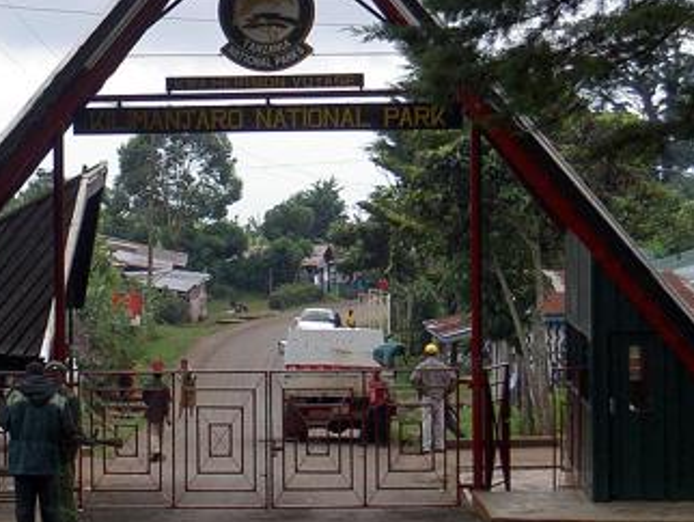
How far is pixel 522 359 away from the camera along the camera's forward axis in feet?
116

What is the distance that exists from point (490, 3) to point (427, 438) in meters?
21.1

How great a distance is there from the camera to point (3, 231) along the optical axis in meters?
29.3

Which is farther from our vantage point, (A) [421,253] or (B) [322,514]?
(A) [421,253]

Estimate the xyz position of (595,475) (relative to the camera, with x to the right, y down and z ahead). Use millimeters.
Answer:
(2672, 2303, 18823)

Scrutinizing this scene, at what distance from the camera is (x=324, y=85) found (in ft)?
63.2

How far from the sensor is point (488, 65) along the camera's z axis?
8.65 meters

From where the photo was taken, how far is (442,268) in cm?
3884

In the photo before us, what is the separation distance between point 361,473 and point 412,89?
1493 cm

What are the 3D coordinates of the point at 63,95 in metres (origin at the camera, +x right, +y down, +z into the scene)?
(-3.12, -1.82, 18.82)

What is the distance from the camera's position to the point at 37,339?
89.5 ft

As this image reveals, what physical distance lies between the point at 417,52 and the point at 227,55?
10.3 meters

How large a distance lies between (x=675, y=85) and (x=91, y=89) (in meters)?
11.5

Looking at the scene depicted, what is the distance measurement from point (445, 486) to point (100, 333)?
3046 cm

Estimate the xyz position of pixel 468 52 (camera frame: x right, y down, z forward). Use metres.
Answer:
(0.62, -1.05, 8.74)

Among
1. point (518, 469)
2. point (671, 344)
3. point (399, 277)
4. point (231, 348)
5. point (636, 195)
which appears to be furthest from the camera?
point (231, 348)

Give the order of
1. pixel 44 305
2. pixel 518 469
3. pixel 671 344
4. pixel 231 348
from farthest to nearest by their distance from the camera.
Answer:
pixel 231 348 > pixel 44 305 > pixel 518 469 > pixel 671 344

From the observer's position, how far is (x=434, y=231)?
33.6 m

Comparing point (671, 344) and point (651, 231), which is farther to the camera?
point (651, 231)

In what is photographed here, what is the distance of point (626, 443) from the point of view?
61.9ft

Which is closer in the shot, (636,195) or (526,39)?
(526,39)

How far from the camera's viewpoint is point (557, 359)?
33.3m

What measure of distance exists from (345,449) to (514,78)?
2185 centimetres
